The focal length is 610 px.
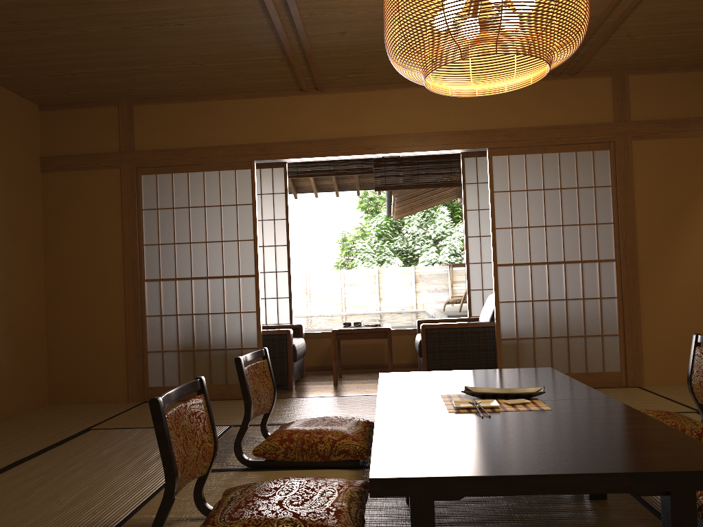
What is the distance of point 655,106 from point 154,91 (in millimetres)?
3973

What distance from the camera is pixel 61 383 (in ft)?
16.6

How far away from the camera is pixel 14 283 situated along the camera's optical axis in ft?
15.3

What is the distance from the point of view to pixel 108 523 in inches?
91.5

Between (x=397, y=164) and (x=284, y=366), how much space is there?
2.66 metres

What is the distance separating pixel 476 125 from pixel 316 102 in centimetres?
130

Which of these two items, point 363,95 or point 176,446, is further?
point 363,95

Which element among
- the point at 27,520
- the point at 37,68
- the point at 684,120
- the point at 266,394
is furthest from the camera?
the point at 684,120

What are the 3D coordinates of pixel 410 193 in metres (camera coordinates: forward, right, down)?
(8.79, 0.86, -1.18)

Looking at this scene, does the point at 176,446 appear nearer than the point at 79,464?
Yes

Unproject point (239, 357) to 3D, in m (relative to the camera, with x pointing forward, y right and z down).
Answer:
(3.01, -0.55, 0.41)

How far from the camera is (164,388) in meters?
5.01

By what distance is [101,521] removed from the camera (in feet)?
7.73

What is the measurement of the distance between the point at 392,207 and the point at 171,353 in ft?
14.9

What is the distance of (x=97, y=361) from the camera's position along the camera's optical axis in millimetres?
5031

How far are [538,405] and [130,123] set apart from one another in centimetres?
406

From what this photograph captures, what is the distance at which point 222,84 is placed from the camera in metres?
4.77

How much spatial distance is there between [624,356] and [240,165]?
3.44 m

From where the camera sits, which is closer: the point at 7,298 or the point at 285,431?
the point at 285,431

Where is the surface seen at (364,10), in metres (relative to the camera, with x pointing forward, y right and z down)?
(3.60, 0.08, -1.57)

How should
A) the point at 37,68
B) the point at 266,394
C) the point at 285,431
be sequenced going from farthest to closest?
the point at 37,68
the point at 266,394
the point at 285,431

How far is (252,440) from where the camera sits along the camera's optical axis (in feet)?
11.6

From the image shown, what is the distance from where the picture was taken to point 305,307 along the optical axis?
41.9 ft
